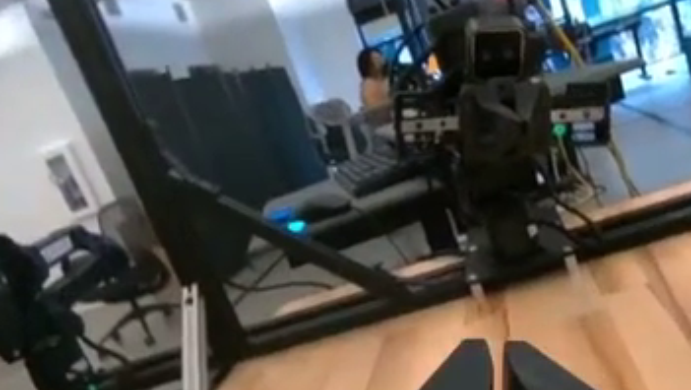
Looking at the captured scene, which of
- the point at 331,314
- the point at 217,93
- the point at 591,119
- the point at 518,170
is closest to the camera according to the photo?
the point at 591,119

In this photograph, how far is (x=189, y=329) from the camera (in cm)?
74.2

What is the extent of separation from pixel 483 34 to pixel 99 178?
17.029 feet

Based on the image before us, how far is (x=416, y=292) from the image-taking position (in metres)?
0.717

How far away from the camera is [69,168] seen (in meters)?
5.295

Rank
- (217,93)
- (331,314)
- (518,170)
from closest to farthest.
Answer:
(518,170), (331,314), (217,93)

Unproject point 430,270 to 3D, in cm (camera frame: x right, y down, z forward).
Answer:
(10.6, 9.3, 77.4)

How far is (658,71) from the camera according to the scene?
4831mm

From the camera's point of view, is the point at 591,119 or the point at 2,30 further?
the point at 2,30

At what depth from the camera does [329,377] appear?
0.640 m

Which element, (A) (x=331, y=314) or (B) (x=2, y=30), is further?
(B) (x=2, y=30)

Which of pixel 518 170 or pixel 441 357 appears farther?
pixel 518 170

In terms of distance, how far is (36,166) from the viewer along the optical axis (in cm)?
525.1

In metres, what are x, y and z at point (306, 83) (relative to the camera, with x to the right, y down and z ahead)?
(-0.280, -0.862, 5.231)

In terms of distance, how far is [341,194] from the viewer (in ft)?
4.247

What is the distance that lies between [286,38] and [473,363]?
5.293 meters

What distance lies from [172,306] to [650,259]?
1.998ft

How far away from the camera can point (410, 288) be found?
0.725 m

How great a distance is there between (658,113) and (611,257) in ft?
15.710

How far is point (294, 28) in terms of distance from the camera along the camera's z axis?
17.115 ft

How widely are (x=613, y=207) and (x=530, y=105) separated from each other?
363mm

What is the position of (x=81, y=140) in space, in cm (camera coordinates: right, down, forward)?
(-199.1, -39.7, 531.2)

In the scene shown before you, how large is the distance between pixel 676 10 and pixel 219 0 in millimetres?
3495
